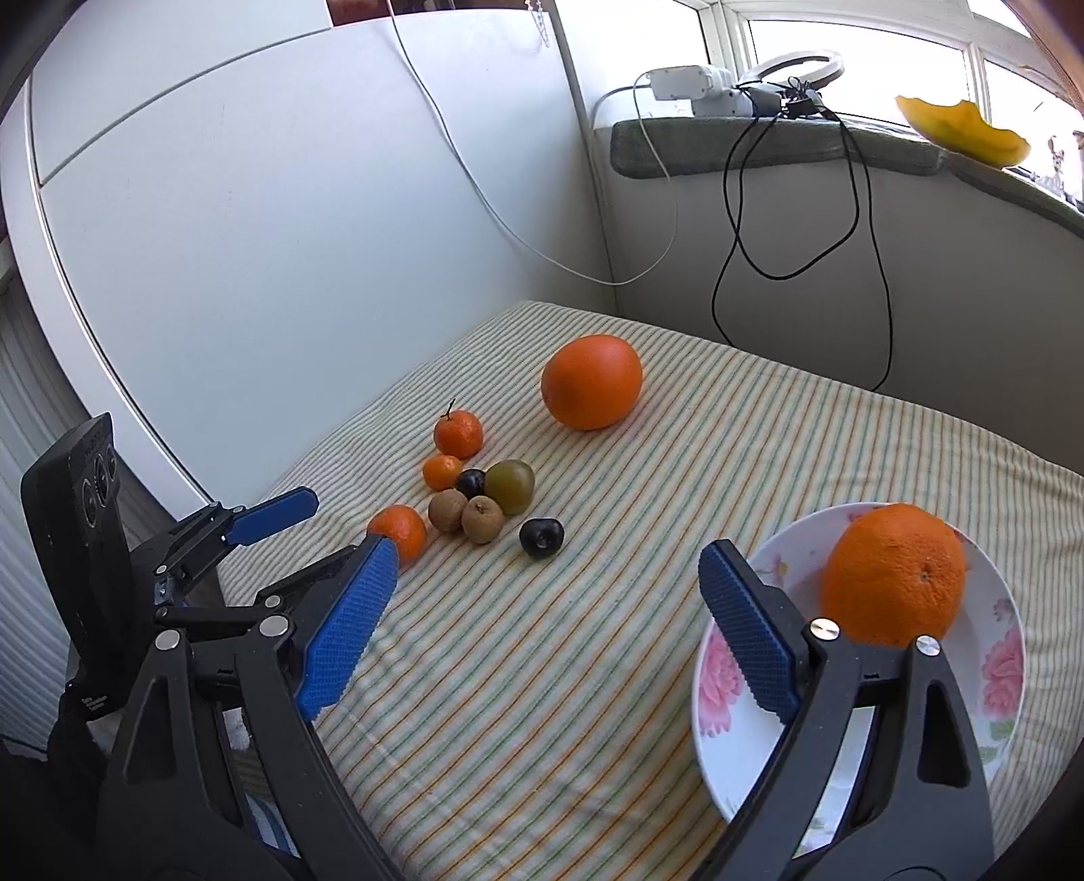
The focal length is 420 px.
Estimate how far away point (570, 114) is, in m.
0.46
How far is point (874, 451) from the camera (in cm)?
21.3
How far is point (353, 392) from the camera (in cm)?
39.6
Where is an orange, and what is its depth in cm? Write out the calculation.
Pixel: (593, 380)
Edge pixels: (541, 382), (641, 382)
Apparent size = 641 - 541 = 100 px
Physical size ≈ 6.9 cm
Depth = focal length × physical size / apparent size = 420 × 6.9 / 100 = 29.0 cm
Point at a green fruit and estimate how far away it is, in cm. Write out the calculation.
Pixel: (509, 481)
Edge pixels: (509, 460), (509, 516)
Apparent size = 516 - 460 = 56 px
Physical size ≈ 3.4 cm
Depth = focal length × physical size / apparent size = 420 × 3.4 / 56 = 25.5 cm
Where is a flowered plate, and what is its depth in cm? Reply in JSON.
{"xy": [736, 735], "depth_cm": 11.4}
